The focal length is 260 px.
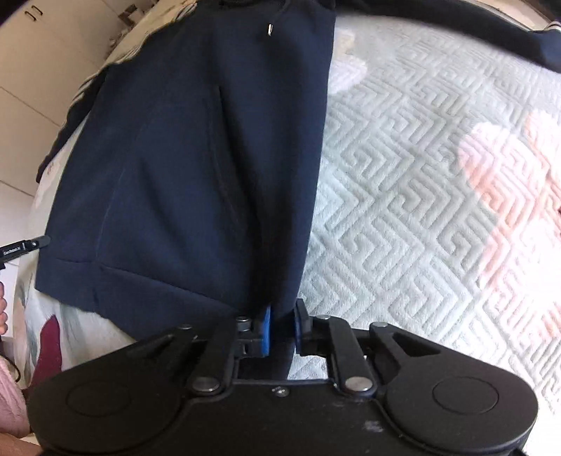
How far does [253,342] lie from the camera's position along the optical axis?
9.1 cm

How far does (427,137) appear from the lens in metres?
0.133

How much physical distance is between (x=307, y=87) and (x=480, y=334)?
17.9 cm

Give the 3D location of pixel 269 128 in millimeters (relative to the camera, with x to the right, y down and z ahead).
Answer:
(-10, -71, 148)

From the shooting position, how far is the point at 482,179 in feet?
0.379

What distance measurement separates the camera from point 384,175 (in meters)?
0.139

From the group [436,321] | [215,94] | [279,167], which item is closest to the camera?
[436,321]

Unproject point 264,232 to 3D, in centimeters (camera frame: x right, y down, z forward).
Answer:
(-1.1, -0.7, 13.7)

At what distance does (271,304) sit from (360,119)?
12.6 centimetres

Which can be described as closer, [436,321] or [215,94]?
[436,321]

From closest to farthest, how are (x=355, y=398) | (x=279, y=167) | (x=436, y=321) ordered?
(x=355, y=398), (x=436, y=321), (x=279, y=167)

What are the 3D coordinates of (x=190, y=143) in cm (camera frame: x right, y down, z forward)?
(-7.2, -7.7, 18.0)

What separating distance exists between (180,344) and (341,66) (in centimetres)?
21.6

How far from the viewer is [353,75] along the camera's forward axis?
0.165 m

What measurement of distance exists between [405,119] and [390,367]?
145mm

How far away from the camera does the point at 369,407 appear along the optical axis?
1.84 inches

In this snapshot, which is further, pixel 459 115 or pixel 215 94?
pixel 215 94

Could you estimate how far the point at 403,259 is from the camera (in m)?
0.126

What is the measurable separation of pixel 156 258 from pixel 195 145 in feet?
0.288

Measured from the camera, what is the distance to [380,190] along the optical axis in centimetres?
13.9

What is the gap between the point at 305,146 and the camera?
0.141 meters

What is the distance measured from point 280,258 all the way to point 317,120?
0.089 meters
